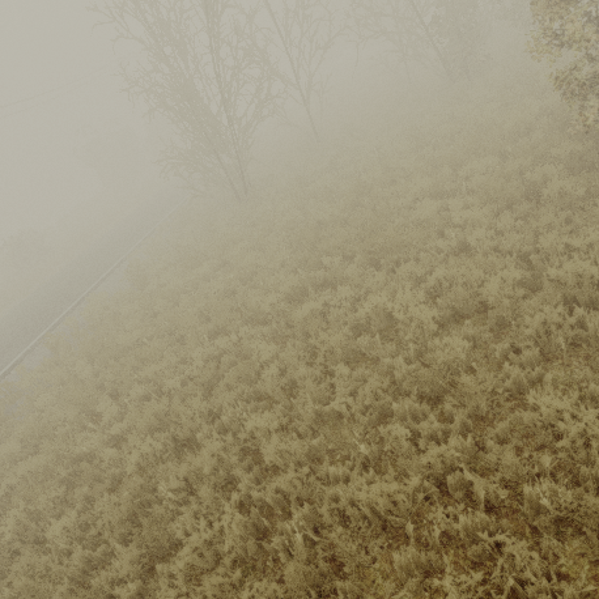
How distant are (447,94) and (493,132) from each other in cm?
754

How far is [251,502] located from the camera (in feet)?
17.4

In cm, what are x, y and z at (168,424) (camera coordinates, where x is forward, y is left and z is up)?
(708, 232, -218)

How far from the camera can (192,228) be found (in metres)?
17.7

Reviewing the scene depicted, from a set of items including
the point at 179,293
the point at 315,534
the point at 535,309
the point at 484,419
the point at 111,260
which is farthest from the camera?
the point at 111,260

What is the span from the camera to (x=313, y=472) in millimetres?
5349

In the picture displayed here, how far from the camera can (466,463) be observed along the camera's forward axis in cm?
452

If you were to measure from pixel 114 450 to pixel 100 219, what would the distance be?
3417 cm

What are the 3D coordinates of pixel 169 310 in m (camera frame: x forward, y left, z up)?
(10.48, 3.38, -0.29)

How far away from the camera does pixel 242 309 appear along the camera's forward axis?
963 cm

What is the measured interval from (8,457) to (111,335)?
3.60 m

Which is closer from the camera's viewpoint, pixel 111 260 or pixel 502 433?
pixel 502 433

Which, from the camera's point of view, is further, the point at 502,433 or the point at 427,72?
the point at 427,72

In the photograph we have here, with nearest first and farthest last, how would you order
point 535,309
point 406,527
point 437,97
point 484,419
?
point 406,527 < point 484,419 < point 535,309 < point 437,97

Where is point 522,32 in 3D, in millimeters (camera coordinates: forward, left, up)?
(20771, -10228, 12422)

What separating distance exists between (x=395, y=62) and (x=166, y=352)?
104ft

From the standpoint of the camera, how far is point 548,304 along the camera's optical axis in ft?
18.6

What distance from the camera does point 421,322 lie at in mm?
6246

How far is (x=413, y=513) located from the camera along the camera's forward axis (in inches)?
175

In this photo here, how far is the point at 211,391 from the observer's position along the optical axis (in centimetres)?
757

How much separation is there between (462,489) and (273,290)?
5301 mm

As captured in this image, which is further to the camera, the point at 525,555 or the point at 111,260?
the point at 111,260

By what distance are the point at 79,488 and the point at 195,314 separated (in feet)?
15.8
